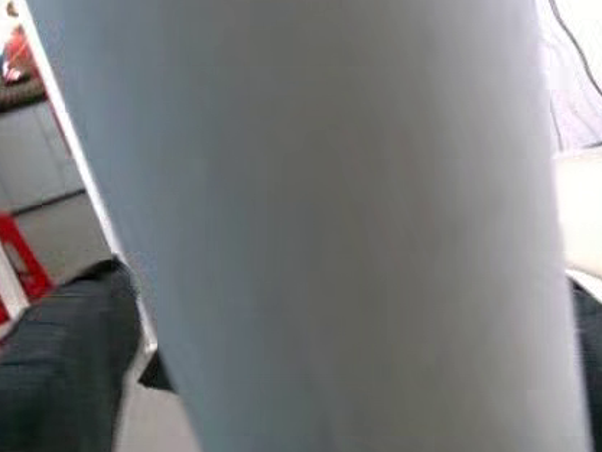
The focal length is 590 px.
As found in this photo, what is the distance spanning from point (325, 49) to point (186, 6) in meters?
0.011

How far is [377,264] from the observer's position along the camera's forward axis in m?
0.048

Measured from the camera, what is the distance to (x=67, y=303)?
0.080 meters

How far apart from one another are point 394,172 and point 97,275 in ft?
0.206

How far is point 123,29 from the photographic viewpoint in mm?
44

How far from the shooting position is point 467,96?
1.85 inches

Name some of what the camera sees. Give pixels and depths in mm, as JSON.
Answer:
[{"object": "leg", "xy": [337, 214], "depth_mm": 46}]

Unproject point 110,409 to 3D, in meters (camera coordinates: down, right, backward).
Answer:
(0.026, -0.027, -0.082)

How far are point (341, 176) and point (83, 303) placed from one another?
0.051 metres

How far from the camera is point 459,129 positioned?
0.047 m

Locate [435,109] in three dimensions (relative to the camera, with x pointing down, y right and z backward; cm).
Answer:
(-0.9, 1.0, -4.6)

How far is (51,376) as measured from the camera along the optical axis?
0.065 meters

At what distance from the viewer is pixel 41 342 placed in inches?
2.73

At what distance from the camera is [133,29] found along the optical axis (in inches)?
1.70
